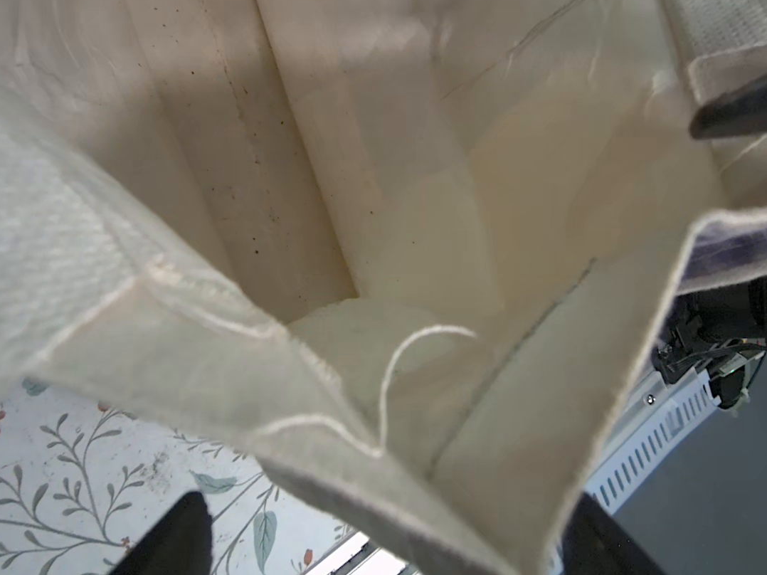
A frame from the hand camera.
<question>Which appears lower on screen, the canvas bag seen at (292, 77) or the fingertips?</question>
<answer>the fingertips</answer>
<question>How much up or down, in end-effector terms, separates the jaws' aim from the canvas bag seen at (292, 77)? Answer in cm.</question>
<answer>3.5cm up</answer>
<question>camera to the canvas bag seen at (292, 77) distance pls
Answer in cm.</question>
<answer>approximately 32.9cm</answer>
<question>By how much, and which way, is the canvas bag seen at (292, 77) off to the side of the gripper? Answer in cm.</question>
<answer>6.3cm to the left</answer>
